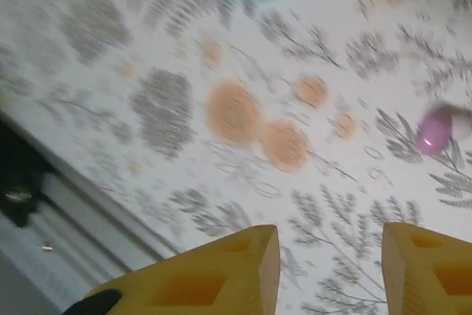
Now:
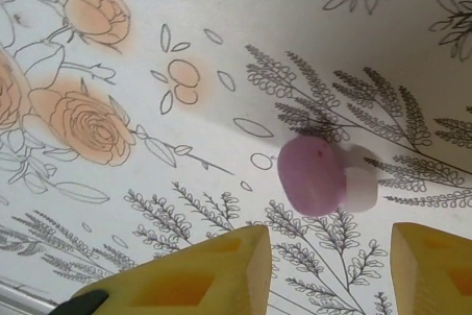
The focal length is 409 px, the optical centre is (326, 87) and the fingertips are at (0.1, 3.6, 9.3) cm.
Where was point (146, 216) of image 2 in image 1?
[299, 208]
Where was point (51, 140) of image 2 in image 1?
[262, 155]
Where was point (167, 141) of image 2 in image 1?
[325, 158]
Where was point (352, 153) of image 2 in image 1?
[423, 170]
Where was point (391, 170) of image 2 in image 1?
[443, 182]
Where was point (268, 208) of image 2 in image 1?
[372, 205]
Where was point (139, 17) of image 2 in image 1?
[330, 93]
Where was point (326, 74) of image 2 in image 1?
[414, 126]
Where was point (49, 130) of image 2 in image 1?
[263, 150]
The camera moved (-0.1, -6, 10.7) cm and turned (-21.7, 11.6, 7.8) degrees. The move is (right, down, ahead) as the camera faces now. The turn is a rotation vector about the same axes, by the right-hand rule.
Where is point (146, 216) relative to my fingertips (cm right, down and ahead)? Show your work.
Same point in image 1: (299, 208)
Lens distortion: small
Without the rotation = (299, 208) rotated by (21.7, -11.6, -7.8) degrees = (222, 59)
Disparity in y = 59 - 216 = -157 px
Pixels from centre = 59 - 87 = -28 px
Depth = (focal length × move down - pixels from centre × move ahead) / disparity = (409 × (-6) - (-28) × 10.7) / (-157) = (-2454 - (-299.6)) / (-157) = -2154.4 / (-157) = 13.7 cm
Right of the camera = (x - centre x) × depth / focal length = (146 - 326) × 13.7 / 409 = -6.0 cm
Down from the camera = (y - centre y) × depth / focal length = (216 - 87) × 13.7 / 409 = 4.3 cm
Offset = (right, down, depth) - fingertips = (-6.0, 4.3, 13.7) - (0.1, 3.6, 9.3) = (-6.1, 0.7, 4.4) cm
Between the fingers? no
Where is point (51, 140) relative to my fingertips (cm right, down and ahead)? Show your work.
Same point in image 1: (262, 155)
Lens distortion: small
Without the rotation = (262, 155) rotated by (21.7, -11.6, -7.8) degrees = (171, 12)
Disparity in y = 12 - 140 = -128 px
Pixels from centre = 12 - 87 = -75 px
Depth = (focal length × move down - pixels from centre × move ahead) / disparity = (409 × (-6) - (-75) × 10.7) / (-128) = (-2454 - (-802.5)) / (-128) = -1651.5 / (-128) = 12.9 cm
Right of the camera = (x - centre x) × depth / focal length = (51 - 326) × 12.9 / 409 = -8.7 cm
Down from the camera = (y - centre y) × depth / focal length = (140 - 87) × 12.9 / 409 = 1.7 cm
Offset = (right, down, depth) - fingertips = (-8.7, 1.7, 12.9) - (0.1, 3.6, 9.3) = (-8.8, -1.9, 3.6) cm
Between the fingers? no
